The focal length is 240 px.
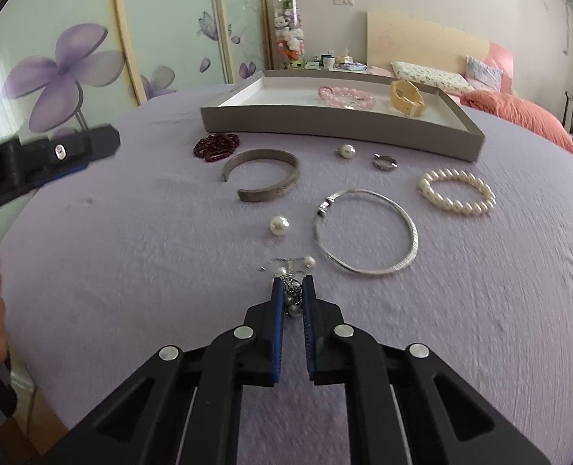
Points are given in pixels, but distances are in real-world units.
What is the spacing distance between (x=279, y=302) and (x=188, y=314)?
0.06 metres

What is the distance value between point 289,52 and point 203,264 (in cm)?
216.1

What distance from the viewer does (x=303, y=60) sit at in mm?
1761

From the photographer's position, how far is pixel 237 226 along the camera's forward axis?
16.5 centimetres

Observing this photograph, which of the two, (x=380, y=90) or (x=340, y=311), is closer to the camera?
(x=340, y=311)

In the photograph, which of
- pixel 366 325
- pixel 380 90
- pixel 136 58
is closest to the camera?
pixel 366 325

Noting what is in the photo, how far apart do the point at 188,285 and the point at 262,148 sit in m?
0.14

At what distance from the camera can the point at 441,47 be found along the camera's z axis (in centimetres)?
130.1

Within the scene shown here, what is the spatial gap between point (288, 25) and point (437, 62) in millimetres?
1325

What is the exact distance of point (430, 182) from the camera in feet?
0.59

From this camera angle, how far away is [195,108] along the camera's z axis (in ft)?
1.17

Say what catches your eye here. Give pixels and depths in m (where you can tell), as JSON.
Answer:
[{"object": "dark red bead bracelet", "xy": [216, 146]}, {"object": "grey cuff bangle", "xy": [264, 180]}, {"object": "silver necklace hoop", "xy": [367, 232]}, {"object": "pink bead bracelet", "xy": [347, 97]}, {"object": "pearl ring", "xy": [347, 151]}, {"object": "grey tray", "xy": [333, 125], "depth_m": 0.227}]

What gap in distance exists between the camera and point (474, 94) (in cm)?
92.5

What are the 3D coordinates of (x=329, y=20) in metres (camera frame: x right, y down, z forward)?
(0.358, -1.835, 1.480)

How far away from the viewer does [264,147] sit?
0.775 feet

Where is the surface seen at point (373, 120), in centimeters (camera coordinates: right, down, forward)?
(8.4, -10.9, 20.9)

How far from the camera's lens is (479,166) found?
19.7 cm

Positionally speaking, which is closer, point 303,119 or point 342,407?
point 342,407
